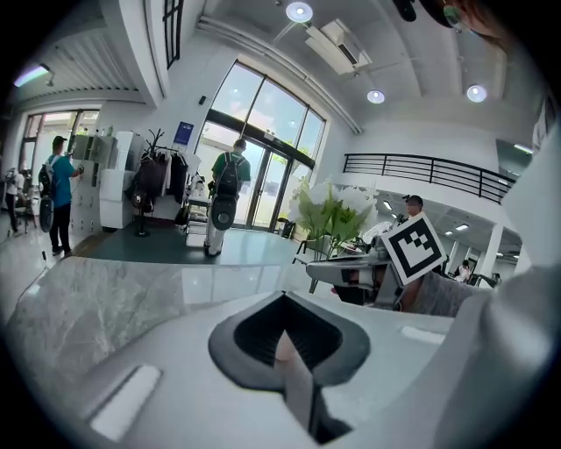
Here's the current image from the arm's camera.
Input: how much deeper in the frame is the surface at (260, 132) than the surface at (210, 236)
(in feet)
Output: 4.0 ft.
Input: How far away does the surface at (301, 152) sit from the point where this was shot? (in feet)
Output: 12.9 ft.
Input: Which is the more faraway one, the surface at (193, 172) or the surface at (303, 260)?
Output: The surface at (193, 172).
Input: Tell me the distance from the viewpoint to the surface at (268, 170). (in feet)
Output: 11.7 ft.
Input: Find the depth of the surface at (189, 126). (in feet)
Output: 6.7 ft.
